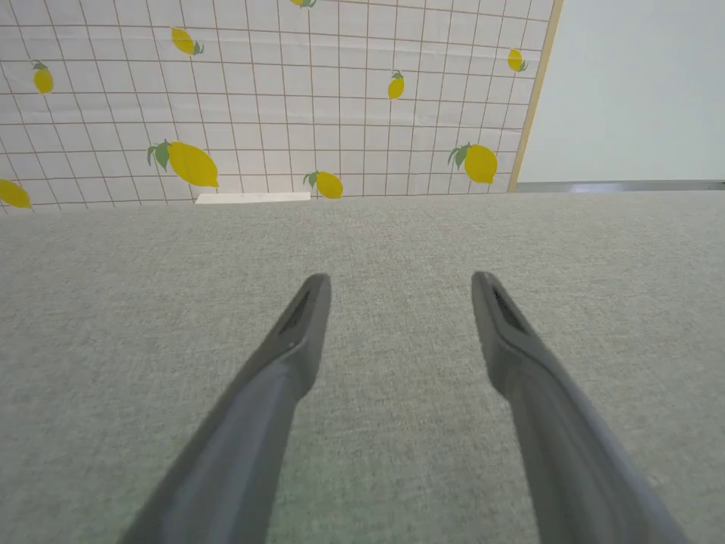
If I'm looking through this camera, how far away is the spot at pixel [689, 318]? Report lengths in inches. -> about 6 in
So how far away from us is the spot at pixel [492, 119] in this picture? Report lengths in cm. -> about 73 cm
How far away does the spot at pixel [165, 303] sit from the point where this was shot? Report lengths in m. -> about 0.17 m
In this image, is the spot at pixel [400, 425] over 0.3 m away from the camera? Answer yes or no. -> no
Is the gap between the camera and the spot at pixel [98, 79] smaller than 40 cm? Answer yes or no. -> no
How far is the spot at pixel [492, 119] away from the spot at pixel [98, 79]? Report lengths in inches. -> about 28 in
